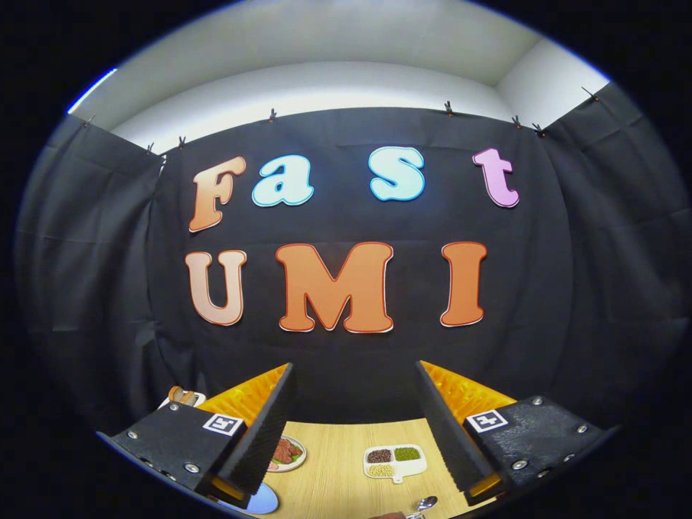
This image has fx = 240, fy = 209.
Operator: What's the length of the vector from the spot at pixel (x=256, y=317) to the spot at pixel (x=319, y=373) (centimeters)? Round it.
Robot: 30 centimeters
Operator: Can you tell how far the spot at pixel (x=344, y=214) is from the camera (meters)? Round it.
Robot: 0.73 meters
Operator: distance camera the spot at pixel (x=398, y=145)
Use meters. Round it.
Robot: 0.74 meters
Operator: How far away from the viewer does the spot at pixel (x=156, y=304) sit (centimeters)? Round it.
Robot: 75 centimeters
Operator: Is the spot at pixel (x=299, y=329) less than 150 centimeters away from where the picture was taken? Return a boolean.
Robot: True
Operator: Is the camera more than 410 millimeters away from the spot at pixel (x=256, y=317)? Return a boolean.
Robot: True
